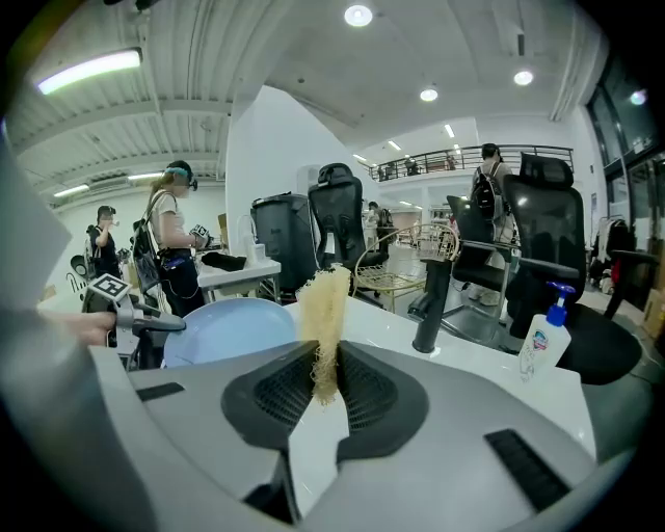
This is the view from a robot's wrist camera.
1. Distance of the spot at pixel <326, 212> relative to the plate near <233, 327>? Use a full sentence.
The distance of the plate near <233, 327> from the spot at pixel <326, 212> is about 1069mm.
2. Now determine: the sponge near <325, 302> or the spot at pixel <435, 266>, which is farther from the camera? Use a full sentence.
Of the sponge near <325, 302> and the spot at pixel <435, 266>, the one farther from the camera is the spot at pixel <435, 266>.
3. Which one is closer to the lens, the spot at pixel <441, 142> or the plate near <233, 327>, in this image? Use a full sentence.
Looking at the spot at pixel <441, 142> and the plate near <233, 327>, what sits nearer the lens is the plate near <233, 327>.
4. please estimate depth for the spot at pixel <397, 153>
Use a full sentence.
From the lens, the spot at pixel <397, 153> is about 5188mm away.
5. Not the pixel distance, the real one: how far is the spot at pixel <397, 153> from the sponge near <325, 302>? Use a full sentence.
Between the spot at pixel <397, 153> and the sponge near <325, 302>, the distance is 7245mm.
